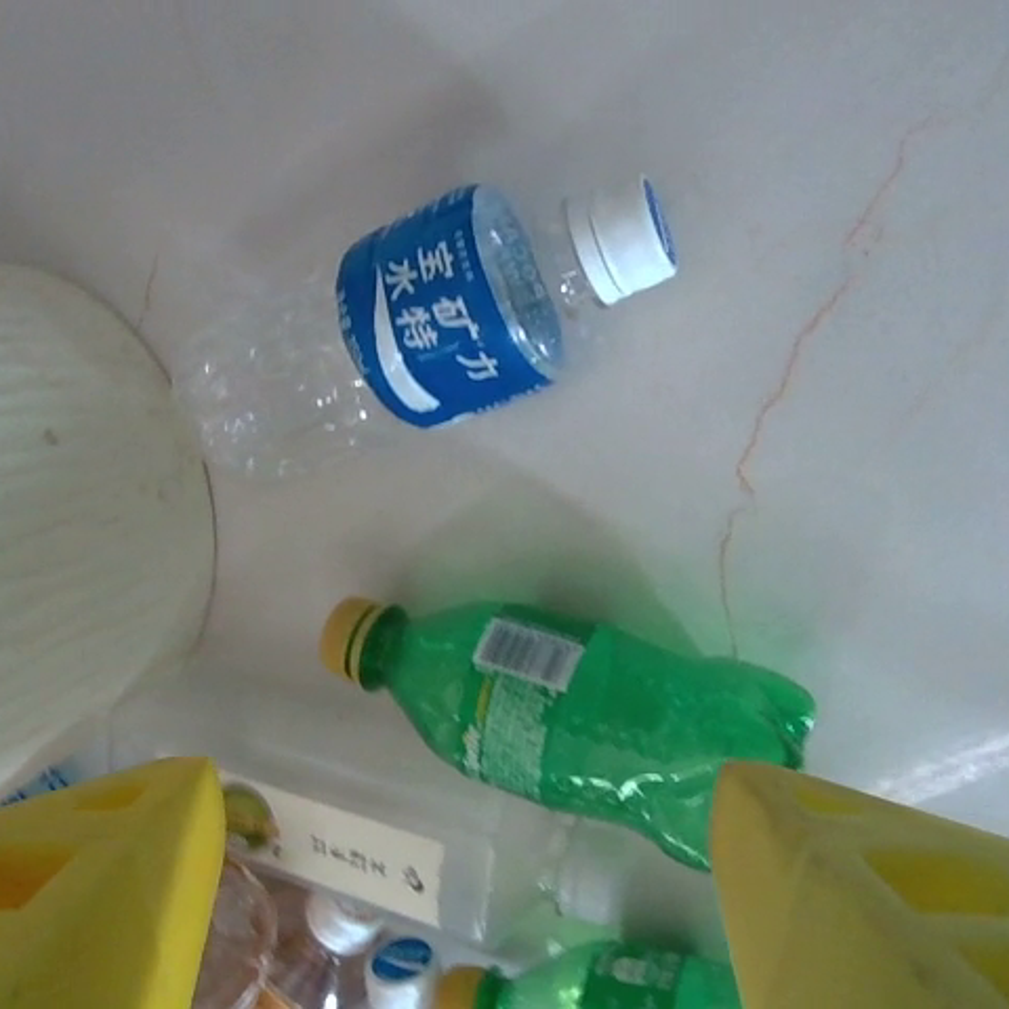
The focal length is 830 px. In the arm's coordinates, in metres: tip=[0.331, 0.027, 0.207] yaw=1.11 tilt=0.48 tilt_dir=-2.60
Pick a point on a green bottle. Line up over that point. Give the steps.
Green bottle: at (574, 705)
Spot straight below the gripper: (708, 492)
Gap right in the picture ≈ -0.026 m
Gap up in the picture ≈ -0.055 m
Picture right, in the arm's axes = (cos(yaw), sin(yaw)) = (cos(1.11), sin(1.11)) = (0.445, 0.896)
Picture up, in the arm's axes = (-sin(yaw), cos(yaw)) = (-0.896, 0.445)
Move = gap right × picture right + gap up × picture up = -0.026 × (0.445, 0.896) + (-0.055) × (-0.896, 0.445) = (0.038, -0.048) m
New position = tip + move = (0.331, 0.027) + (0.038, -0.048) = (0.369, -0.021) m
Length of the move = √(0.038² + (-0.048)²) = 0.061 m
Already lined up (within 0.02 m)? 0.061 ≥ 0.02, so no
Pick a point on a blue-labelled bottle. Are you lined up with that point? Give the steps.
Blue-labelled bottle: at (417, 328)
Spot straight below the gripper: (708, 492)
Gap right in the picture ≈ -0.071 m
Gap up in the picture ≈ 0.052 m
Picture right, in the arm's axes = (cos(yaw), sin(yaw)) = (cos(1.11), sin(1.11)) = (0.445, 0.896)
Picture up, in the arm's axes = (-sin(yaw), cos(yaw)) = (-0.896, 0.445)
Move = gap right × picture right + gap up × picture up = -0.071 × (0.445, 0.896) + 0.052 × (-0.896, 0.445) = (-0.078, -0.040) m
New position = tip + move = (0.331, 0.027) + (-0.078, -0.040) = (0.253, -0.013) m
Length of the move = √((-0.078)² + (-0.040)²) = 0.088 m
Lined up (within 0.02 m)? 0.088 ≥ 0.02, so no
